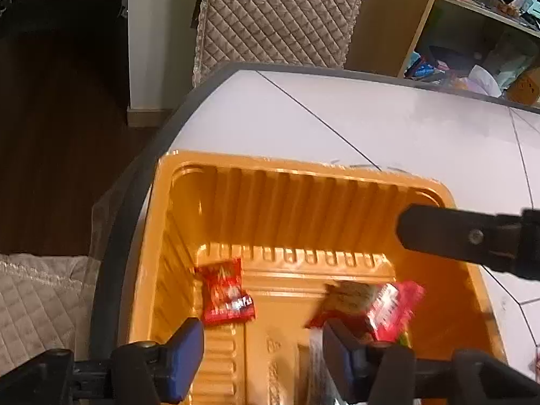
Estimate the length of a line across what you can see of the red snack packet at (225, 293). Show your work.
Real span: about 4.4 cm
Edges: (220, 260), (230, 324)
Apparent span = sqrt((230 - 220)^2 + (324 - 260)^2) = 65 px
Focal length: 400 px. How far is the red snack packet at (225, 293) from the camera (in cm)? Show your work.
Depth = focal length * real span / apparent span = 400 * 4.4 / 65 = 27.1 cm
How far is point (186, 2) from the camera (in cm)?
110.9
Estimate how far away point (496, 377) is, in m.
0.07
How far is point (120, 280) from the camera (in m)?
0.27
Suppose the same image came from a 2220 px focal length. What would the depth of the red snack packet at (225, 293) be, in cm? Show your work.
Depth = focal length * real span / apparent span = 2220 * 4.4 / 65 = 150.3 cm
